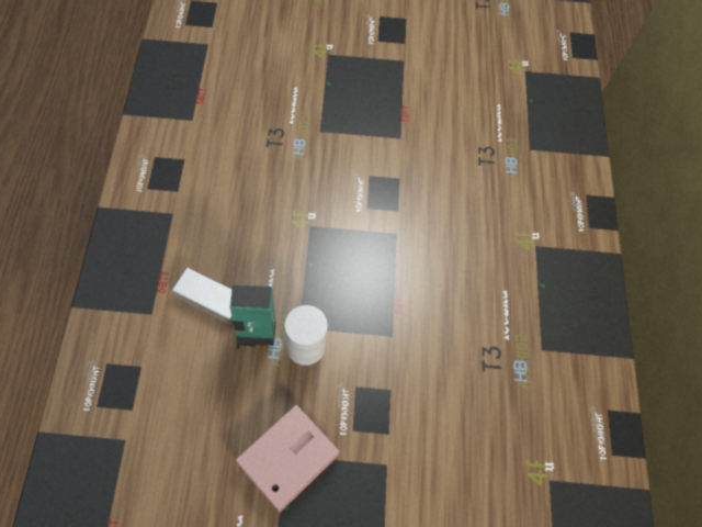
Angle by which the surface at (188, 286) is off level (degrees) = 0 degrees
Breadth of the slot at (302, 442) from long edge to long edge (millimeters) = 8 millimetres
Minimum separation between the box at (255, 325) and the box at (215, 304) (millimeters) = 6 millimetres
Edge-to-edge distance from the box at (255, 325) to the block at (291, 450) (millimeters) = 65 millimetres
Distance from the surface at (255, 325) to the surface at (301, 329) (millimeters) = 41 millimetres
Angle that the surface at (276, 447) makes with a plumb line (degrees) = 90 degrees
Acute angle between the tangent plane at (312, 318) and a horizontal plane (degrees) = 0 degrees
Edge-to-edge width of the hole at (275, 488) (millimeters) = 7 millimetres
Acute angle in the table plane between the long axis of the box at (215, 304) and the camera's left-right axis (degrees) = 26 degrees
